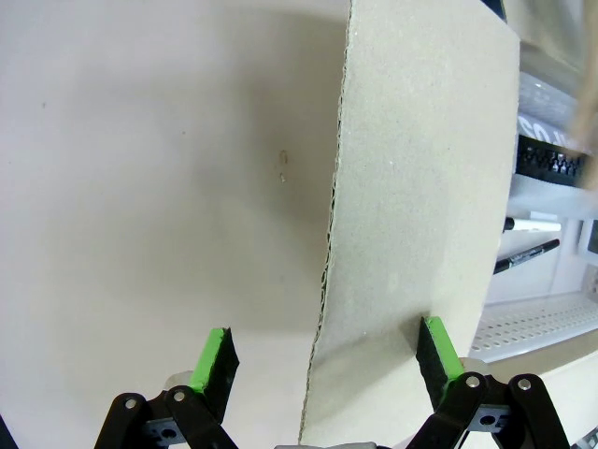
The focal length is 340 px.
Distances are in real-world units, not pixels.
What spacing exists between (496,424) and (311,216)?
19.3 cm

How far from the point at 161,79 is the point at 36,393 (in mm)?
324

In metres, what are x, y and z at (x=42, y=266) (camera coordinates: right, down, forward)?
(-0.214, 0.020, 0.216)

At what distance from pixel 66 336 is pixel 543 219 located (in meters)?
0.480

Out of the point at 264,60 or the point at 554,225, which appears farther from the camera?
the point at 554,225

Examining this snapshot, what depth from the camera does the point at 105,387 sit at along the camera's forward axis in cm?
25.7

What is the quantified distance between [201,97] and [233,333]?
185 mm

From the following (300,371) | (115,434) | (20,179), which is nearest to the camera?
(115,434)

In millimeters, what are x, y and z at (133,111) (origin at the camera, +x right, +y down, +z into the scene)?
(-120, -91, 203)

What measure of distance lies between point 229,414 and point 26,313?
21.5cm

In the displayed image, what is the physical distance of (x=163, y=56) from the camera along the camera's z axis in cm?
19.6

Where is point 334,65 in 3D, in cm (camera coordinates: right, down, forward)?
(2.1, -12.8, 22.4)

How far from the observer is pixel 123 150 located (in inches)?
8.23

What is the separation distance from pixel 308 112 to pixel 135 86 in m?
0.126

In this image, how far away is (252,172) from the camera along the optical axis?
23.4 cm

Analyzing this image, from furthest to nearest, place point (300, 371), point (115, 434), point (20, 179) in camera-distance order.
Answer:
1. point (300, 371)
2. point (20, 179)
3. point (115, 434)

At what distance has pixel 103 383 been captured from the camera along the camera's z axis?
25.6 centimetres

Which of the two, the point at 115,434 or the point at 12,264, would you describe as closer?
the point at 115,434

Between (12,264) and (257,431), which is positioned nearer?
(12,264)

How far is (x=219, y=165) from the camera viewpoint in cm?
22.8

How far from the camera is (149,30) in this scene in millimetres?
187

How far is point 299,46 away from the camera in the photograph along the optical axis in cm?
21.4

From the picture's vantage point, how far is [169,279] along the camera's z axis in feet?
0.798
